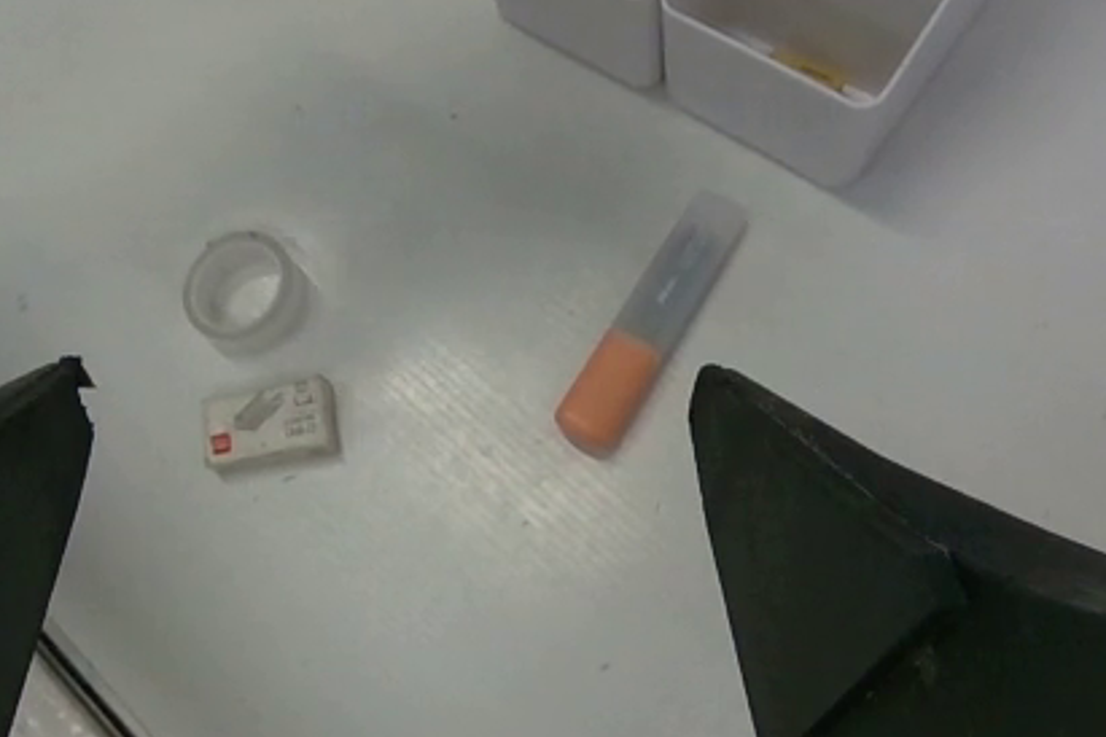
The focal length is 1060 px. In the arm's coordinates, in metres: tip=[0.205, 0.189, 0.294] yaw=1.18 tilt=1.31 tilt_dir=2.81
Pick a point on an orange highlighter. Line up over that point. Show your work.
Orange highlighter: at (609, 391)
Going straight down, the gripper lands at: (578, 615)
Error right in the picture ≈ 0.018 m
Error up in the picture ≈ 0.081 m
Picture right, in the arm's axes = (cos(yaw), sin(yaw)) = (cos(1.18), sin(1.18)) = (0.381, 0.925)
Picture up, in the arm's axes = (-sin(yaw), cos(yaw)) = (-0.925, 0.381)
Move = error right × picture right + error up × picture up = 0.018 × (0.381, 0.925) + 0.081 × (-0.925, 0.381) = (-0.068, 0.048) m
Target = tip + move = (0.205, 0.189) + (-0.068, 0.048) = (0.137, 0.237) m
Distance to move = √((-0.068)² + 0.048²) = 0.083 m
Lined up already (within 0.02 m)? 0.083 ≥ 0.02, so no
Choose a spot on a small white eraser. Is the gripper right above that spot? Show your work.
Small white eraser: at (281, 423)
Going straight down, the gripper lands at: (578, 615)
Error right in the picture ≈ -0.115 m
Error up in the picture ≈ 0.076 m
Picture right, in the arm's axes = (cos(yaw), sin(yaw)) = (cos(1.18), sin(1.18)) = (0.381, 0.925)
Picture up, in the arm's axes = (-sin(yaw), cos(yaw)) = (-0.925, 0.381)
Move = error right × picture right + error up × picture up = -0.115 × (0.381, 0.925) + 0.076 × (-0.925, 0.381) = (-0.114, -0.077) m
Target = tip + move = (0.205, 0.189) + (-0.114, -0.077) = (0.091, 0.112) m
Distance to move = √((-0.114)² + (-0.077)²) = 0.138 m
Lined up (within 0.02 m)? 0.138 ≥ 0.02, so no
